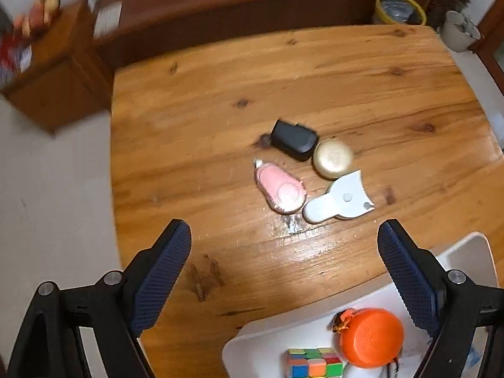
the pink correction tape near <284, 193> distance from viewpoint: 31.0 cm.
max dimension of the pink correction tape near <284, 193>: 6.7 cm.
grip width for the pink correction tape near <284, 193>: 4.1 cm.
